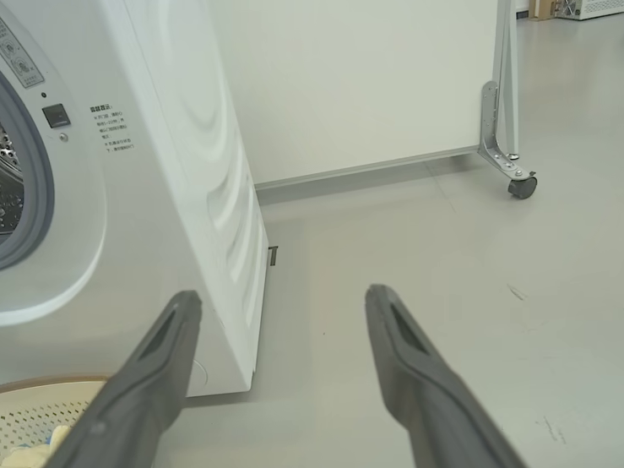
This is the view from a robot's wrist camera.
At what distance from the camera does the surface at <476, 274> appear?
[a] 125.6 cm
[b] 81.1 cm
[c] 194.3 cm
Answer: [b]
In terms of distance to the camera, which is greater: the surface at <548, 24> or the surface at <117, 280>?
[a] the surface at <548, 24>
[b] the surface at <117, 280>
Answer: [a]
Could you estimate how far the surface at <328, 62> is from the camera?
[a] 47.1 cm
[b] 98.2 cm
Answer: [b]
